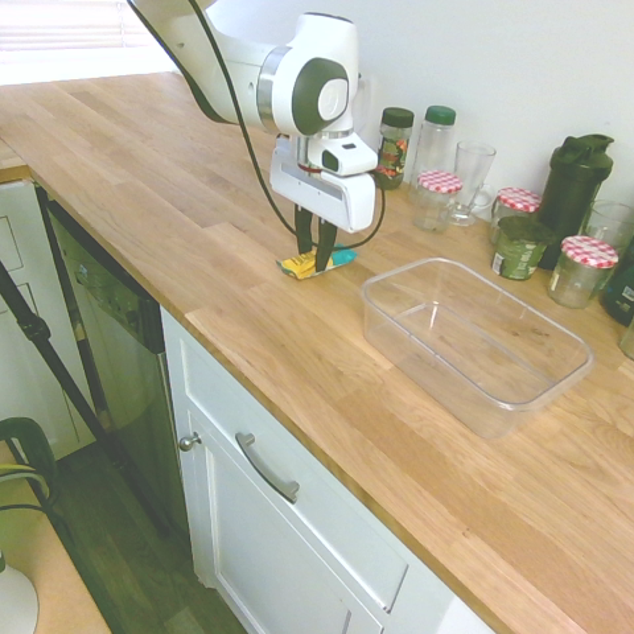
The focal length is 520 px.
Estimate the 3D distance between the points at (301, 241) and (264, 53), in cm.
29.5
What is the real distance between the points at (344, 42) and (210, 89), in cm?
16.8
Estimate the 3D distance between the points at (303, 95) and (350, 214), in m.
0.174
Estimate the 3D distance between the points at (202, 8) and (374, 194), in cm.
33.5
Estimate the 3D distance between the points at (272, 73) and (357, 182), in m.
0.174
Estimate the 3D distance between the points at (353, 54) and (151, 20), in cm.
25.2
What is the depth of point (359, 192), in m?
0.684
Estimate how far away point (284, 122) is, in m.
0.591
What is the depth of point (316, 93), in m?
0.572
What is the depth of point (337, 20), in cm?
61.2
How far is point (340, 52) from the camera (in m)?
0.620
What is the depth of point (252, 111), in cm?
60.0
